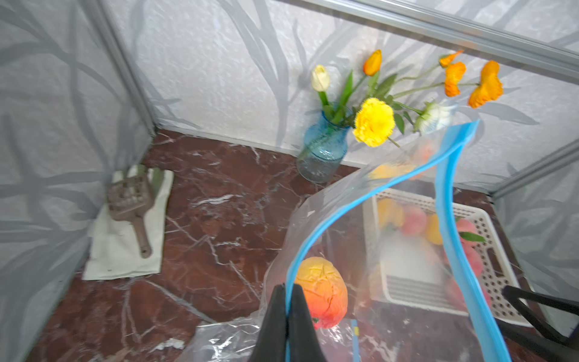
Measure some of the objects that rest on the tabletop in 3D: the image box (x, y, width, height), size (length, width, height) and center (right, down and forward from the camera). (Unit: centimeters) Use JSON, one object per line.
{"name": "white cloth", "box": [82, 170, 91, 110], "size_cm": [21.1, 14.4, 2.1], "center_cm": [-34.7, 8.8, 45.0]}
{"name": "blue glass vase", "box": [296, 112, 55, 71], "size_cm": [11.4, 5.6, 17.4], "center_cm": [8.2, -6.1, 54.8]}

